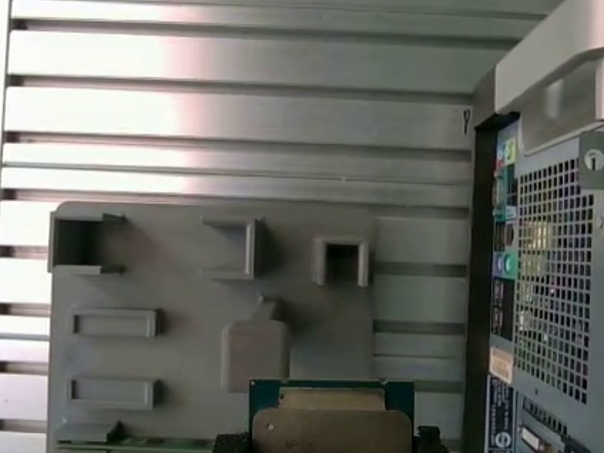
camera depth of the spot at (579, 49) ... 23.4 cm
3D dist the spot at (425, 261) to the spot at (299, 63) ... 16.2 cm
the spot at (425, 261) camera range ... 38.9 cm
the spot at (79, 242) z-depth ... 37.4 cm
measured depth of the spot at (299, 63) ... 39.4 cm
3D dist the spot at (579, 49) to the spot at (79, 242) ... 31.0 cm
